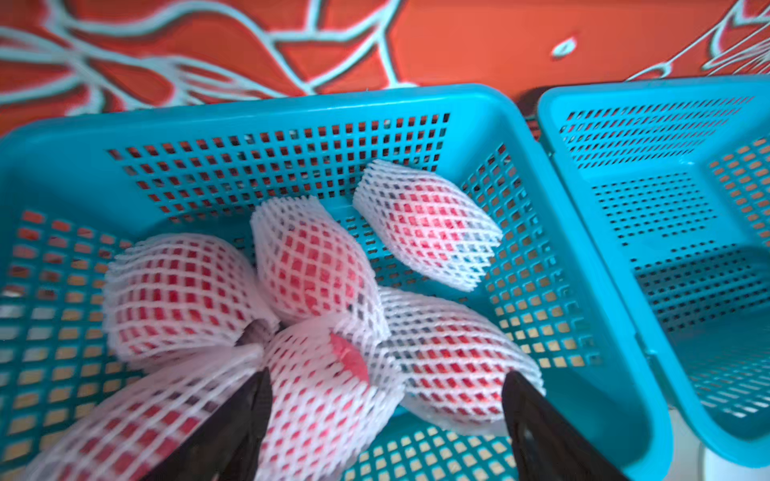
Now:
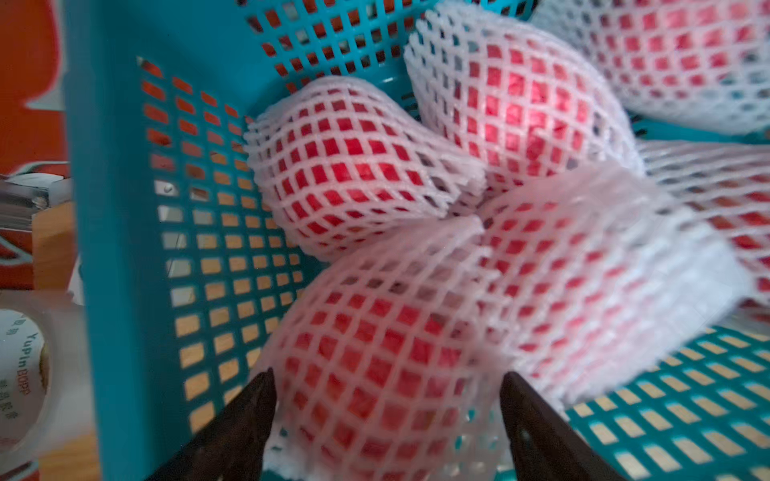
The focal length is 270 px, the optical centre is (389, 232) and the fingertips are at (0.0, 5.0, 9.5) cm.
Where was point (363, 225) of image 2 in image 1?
[173, 350]
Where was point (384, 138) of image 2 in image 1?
[198, 291]
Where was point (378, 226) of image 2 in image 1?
[186, 350]
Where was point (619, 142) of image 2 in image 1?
[364, 300]
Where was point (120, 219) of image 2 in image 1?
out of view
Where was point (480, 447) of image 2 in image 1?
out of view
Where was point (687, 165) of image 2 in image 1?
[414, 314]
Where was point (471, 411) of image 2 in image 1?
out of view
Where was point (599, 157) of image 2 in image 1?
[353, 308]
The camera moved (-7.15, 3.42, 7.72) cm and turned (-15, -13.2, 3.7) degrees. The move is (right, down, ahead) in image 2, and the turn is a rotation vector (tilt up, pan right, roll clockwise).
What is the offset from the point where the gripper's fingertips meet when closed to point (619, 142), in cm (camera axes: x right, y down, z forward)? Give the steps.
Match in image 1: (364, 300)
Lens distortion: small
Without the rotation = (364, 300) rotated by (15, 13.2, -3.7) degrees = (429, 227)
Shift in x = 429 - 619 = -190 px
Pixels from centre = 429 - 389 = 40 px
Depth = (focal length · move right - pixels from centre · move ahead) / shift = (270 · (-7.15) - 40 · 7.72) / (-190) = (-1930.5 - 308.8) / (-190) = -2239.3 / (-190) = 11.8 cm
Right of the camera ≈ 10.0 cm
Down from the camera ≈ -3.7 cm
Offset = (right, down, depth) - fingertips = (10.0, -3.7, 11.8) - (0.0, 5.0, 9.5) = (10.0, -8.7, 2.3) cm
Between the fingers? no
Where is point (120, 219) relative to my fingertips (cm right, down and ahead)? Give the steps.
Match in image 1: out of view, so can't triangulate
Depth by eye ≈ 9.8 cm
Right of the camera = (x - centre x) · depth / focal length = (120 - 389) · 9.8 / 270 = -9.8 cm
Down from the camera = (y - centre y) · depth / focal length = (219 - 232) · 9.8 / 270 = -0.5 cm
Offset = (right, down, depth) - fingertips = (-9.8, -0.5, 9.8) - (0.0, 5.0, 9.5) = (-9.8, -5.5, 0.3) cm
Between the fingers? no
